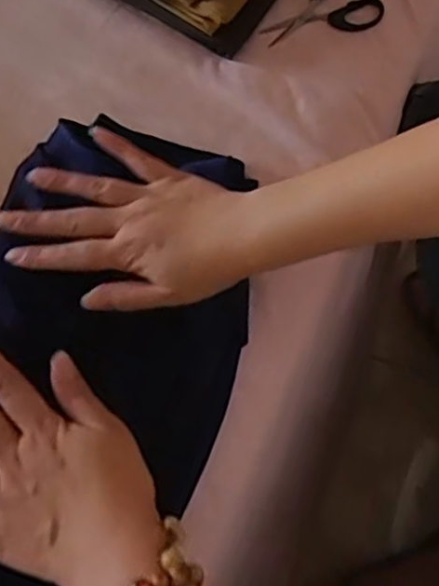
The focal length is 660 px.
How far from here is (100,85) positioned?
520 mm

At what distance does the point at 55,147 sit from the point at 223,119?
12.5cm

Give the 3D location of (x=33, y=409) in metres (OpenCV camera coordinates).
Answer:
(-0.104, 0.062, 0.426)

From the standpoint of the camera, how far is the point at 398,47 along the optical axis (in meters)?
0.55

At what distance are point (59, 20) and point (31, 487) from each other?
35.4 centimetres

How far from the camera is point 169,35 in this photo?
20.97 inches

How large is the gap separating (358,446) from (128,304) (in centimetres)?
117.0

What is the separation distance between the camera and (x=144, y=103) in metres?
0.52

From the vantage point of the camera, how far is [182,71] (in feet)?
1.72

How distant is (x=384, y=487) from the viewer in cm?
147.7

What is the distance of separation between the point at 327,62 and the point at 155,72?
0.14m

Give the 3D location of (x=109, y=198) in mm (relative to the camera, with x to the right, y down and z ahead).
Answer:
(-71, -65, 447)

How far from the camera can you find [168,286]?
0.43 metres

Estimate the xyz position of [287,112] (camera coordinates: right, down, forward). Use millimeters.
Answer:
(54, -146, 511)

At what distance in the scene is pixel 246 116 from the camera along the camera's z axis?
50.9cm

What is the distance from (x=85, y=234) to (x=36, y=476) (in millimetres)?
140

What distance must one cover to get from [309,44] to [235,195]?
0.18 m

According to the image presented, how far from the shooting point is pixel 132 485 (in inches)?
15.73

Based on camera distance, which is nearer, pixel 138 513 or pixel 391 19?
pixel 138 513
